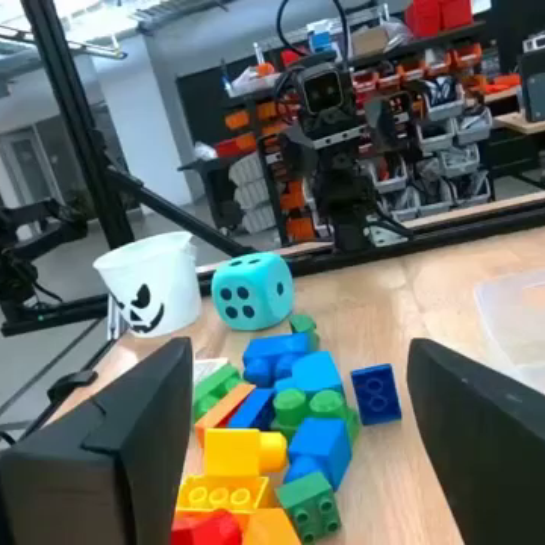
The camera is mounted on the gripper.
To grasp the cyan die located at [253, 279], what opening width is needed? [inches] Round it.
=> 4 in
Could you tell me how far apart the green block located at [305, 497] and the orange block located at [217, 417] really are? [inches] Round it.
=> 5 in
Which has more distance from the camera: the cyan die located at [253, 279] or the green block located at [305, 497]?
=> the cyan die
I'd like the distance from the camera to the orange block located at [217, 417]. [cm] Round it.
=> 40 cm
